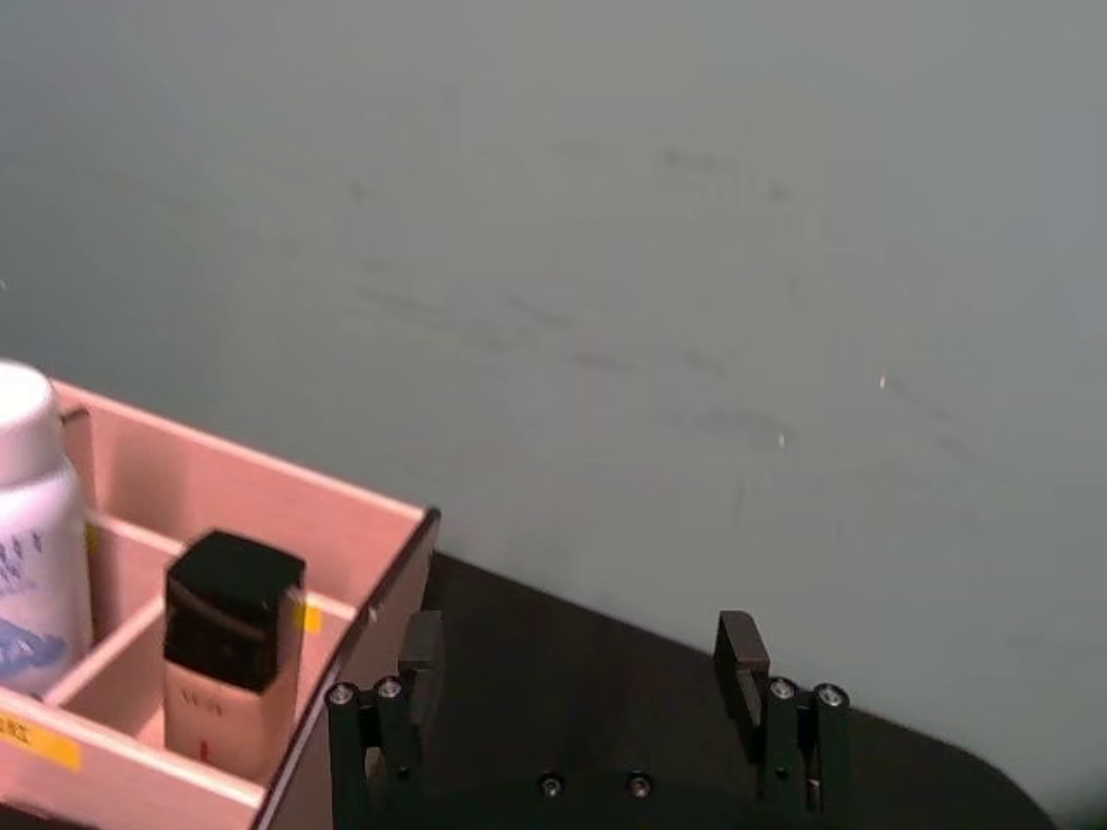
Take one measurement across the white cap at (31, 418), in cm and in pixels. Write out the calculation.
True size ≈ 3.4 cm
Endpoints: (31, 369), (31, 479)
Apparent size = 479 - 369 = 110 px
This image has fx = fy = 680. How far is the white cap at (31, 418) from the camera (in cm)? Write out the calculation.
Depth = focal length × true size / apparent size = 680 × 3.4 / 110 = 21.0 cm
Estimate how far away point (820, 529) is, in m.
0.418
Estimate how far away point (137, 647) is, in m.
0.245
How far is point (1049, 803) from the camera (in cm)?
46.2
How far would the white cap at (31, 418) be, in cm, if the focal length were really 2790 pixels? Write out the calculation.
Depth = focal length × true size / apparent size = 2790 × 3.4 / 110 = 86.2 cm
